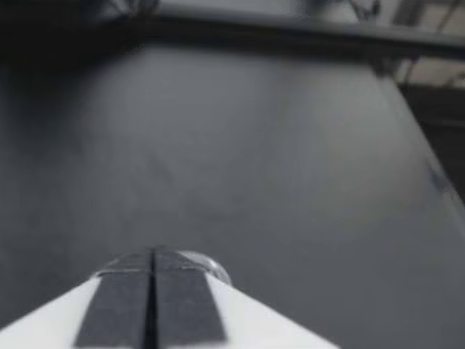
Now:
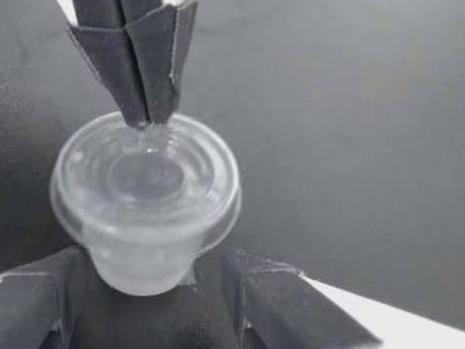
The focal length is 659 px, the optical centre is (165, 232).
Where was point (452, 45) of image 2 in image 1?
[353, 236]
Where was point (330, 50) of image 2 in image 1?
[286, 235]
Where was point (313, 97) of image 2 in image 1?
[276, 259]
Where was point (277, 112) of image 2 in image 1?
[257, 265]
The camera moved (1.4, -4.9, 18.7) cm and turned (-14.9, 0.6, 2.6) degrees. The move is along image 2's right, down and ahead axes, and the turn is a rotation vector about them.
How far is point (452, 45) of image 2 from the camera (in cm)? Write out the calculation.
In image 1: (353, 236)
Lens distortion: small
Corrected for the turn = (353, 236) rotated by (14.9, -0.6, -2.6) degrees = (348, 52)
Parallax in x = 348 - 452 = -104 px
Pixels from centre = 348 - 165 = 183 px
Depth = (focal length · move right - pixels from centre · move ahead) / parallax = (659 · 1.4 - 183 · 18.7) / (-104) = (922.6 - 3422.1) / (-104) = -2499.5 / (-104) = 24.0 cm
